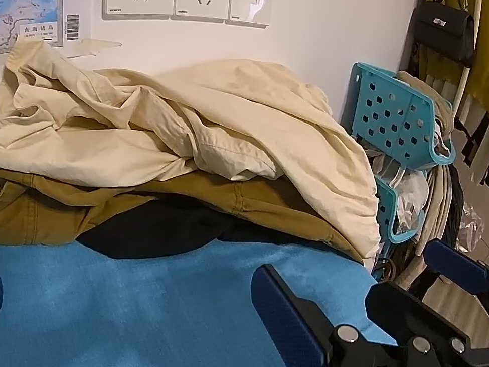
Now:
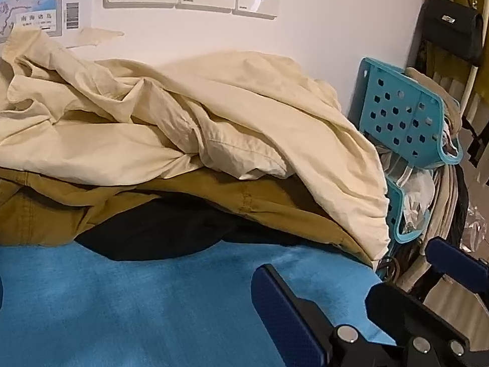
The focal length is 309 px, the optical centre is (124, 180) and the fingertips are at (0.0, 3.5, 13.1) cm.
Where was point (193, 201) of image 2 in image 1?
[189, 201]
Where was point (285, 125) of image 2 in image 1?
[275, 128]
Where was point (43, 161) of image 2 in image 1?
[48, 164]
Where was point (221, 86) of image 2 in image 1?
[214, 93]
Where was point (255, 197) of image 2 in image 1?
[246, 197]
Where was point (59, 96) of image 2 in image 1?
[61, 103]
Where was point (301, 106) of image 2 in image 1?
[291, 111]
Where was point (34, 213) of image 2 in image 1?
[38, 213]
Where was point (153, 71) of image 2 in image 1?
[149, 79]
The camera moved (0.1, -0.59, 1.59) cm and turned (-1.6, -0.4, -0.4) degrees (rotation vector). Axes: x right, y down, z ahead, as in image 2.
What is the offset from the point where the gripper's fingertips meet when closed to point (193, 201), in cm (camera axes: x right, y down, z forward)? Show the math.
Match in image 1: (189, 201)
Lens distortion: small
Without the rotation = (189, 201) rotated by (1.6, 0.4, 0.4) degrees = (191, 193)
Shift in y = 193 - 201 = -8 px, too small to triangulate
Depth by eye ≈ 27.0 cm
Right of the camera ≈ 6.2 cm
Down from the camera ≈ 1.8 cm
Offset = (right, down, depth) - fingertips = (6.2, 1.8, 27.0) - (0.0, 3.5, 13.1) = (6.2, -1.7, 13.9) cm
Would closing now pinch that exact spot? no
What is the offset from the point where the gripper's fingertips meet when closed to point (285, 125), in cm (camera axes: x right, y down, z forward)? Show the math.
Match in image 1: (275, 128)
Lens distortion: too large to triangulate
Depth by eye ≈ 25.1 cm
Right of the camera ≈ 14.7 cm
Down from the camera ≈ -5.1 cm
Offset = (right, down, depth) - fingertips = (14.7, -5.1, 25.1) - (0.0, 3.5, 13.1) = (14.7, -8.6, 12.0) cm
Would closing now pinch that exact spot? no
